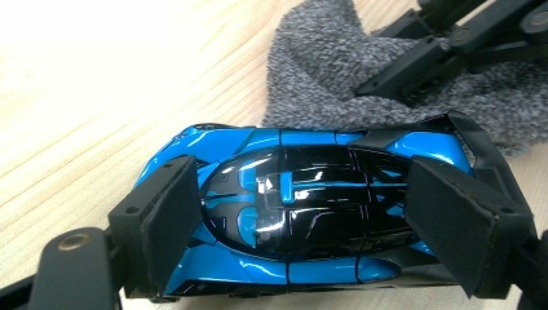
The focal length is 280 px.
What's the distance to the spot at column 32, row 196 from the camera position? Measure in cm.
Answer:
About 12.3 centimeters from the camera.
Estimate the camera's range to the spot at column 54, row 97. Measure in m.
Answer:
About 0.149 meters.
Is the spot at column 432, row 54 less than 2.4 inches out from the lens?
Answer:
Nope.
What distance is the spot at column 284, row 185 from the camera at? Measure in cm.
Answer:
About 9.7 centimeters.
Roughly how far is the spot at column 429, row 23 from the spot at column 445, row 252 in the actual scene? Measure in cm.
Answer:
Roughly 11.4 centimeters in a straight line.
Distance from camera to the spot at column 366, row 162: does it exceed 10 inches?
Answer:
Nope.
